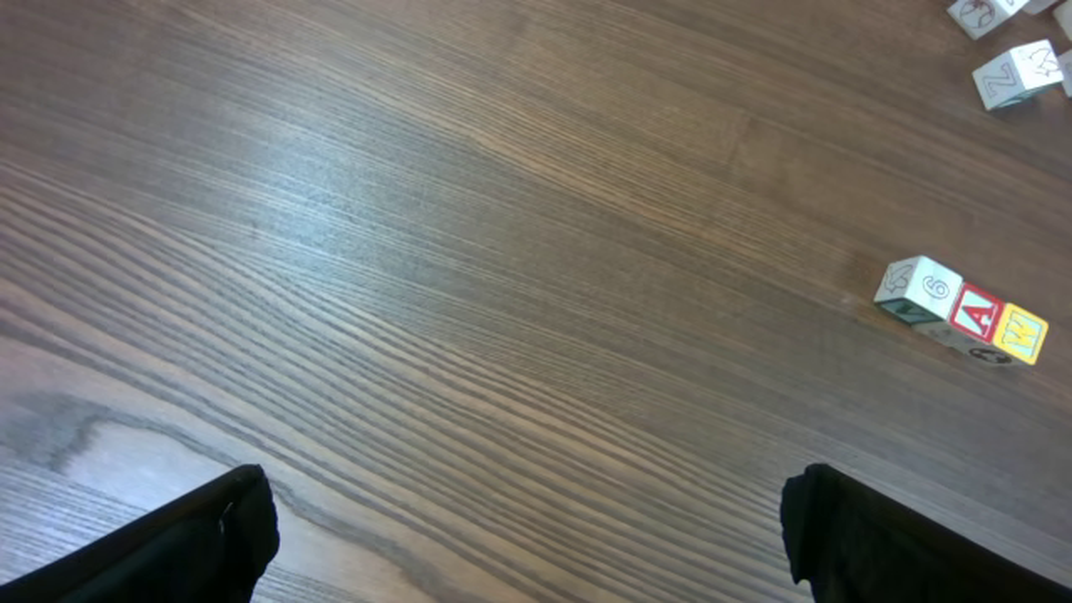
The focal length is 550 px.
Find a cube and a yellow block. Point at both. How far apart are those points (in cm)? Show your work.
Cube: at (922, 283), depth ≈ 32.7 cm
Yellow block: at (1022, 327), depth ≈ 32.8 cm
Difference across the image ≈ 6.8 cm
Depth difference = 32.8 − 32.7 = 0.1 cm
Straight-line distance = √(difference across the image² + depth difference²) = √(6.8² + 0.1²) = 6.8 cm
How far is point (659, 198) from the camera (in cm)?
35.2
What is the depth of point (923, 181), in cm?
37.0
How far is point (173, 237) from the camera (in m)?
0.32
